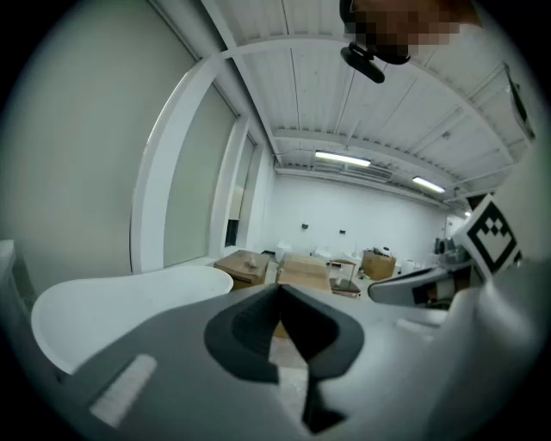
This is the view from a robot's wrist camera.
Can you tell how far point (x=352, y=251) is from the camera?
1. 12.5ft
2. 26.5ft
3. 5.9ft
1
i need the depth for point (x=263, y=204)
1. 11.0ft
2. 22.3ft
1
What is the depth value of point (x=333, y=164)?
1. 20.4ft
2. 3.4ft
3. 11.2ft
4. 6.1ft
3
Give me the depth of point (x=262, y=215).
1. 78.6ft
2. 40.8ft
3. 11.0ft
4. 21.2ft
3
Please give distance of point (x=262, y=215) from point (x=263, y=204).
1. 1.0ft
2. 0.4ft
1
